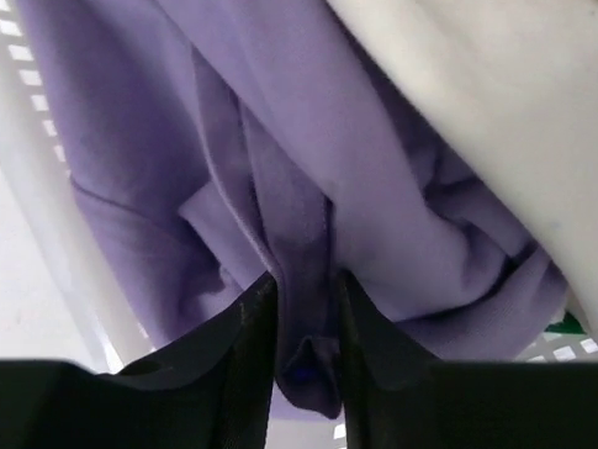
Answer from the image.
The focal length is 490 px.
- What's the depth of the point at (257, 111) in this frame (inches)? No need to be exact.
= 5
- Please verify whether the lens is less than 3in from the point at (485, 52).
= no
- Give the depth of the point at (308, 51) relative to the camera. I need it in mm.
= 118
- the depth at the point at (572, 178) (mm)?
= 113
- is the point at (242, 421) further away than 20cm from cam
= no
